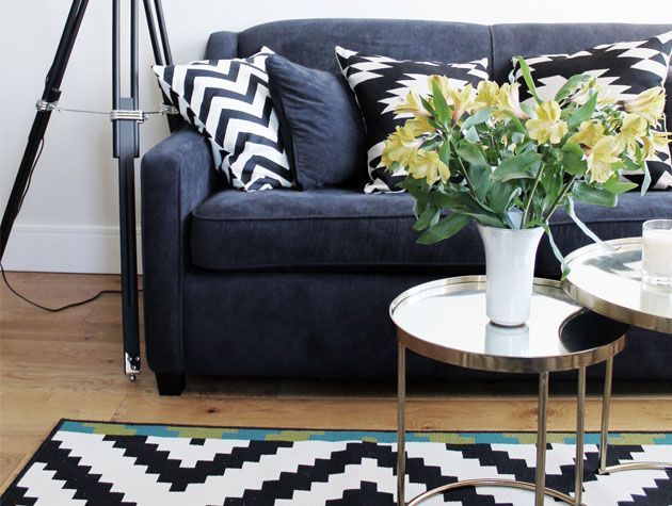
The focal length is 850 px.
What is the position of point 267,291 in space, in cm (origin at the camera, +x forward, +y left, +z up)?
(196, 16, -9)

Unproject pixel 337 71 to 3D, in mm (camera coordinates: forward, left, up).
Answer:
(2557, -5, 548)

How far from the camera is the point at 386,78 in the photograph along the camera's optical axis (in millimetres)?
2295

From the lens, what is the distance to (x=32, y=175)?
3.01m

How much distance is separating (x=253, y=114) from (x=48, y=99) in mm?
611

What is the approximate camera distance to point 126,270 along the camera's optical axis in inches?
83.1

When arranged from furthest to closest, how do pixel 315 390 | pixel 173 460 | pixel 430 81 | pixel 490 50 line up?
pixel 490 50 > pixel 315 390 > pixel 173 460 > pixel 430 81

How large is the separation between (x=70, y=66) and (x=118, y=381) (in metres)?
1.30

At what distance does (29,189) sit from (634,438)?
223cm

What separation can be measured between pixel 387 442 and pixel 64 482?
25.8 inches

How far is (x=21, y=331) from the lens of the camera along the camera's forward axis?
248 centimetres

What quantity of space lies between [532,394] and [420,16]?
1.38 m

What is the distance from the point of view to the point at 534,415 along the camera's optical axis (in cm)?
191

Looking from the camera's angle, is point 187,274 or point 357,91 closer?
point 187,274

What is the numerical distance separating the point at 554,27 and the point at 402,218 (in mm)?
1033

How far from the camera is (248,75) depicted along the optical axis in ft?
7.50

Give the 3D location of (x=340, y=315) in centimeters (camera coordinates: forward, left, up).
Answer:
(196, -1, -15)

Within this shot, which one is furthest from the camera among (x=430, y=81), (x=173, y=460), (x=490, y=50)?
(x=490, y=50)

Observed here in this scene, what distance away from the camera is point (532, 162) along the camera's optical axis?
1163 mm

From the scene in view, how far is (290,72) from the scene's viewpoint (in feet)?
7.39

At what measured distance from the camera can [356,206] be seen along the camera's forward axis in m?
1.96

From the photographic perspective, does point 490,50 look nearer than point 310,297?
No

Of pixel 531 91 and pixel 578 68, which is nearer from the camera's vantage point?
pixel 531 91
